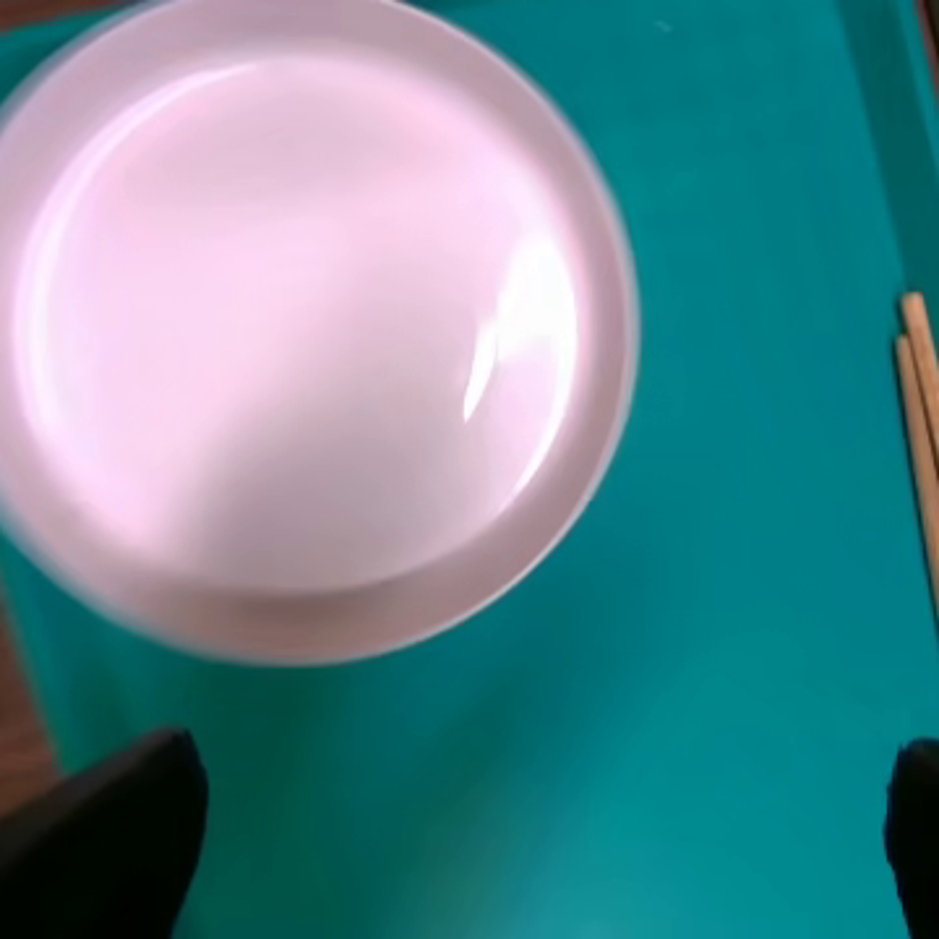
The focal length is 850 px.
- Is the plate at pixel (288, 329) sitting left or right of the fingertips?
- Left
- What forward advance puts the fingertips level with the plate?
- 17.5cm
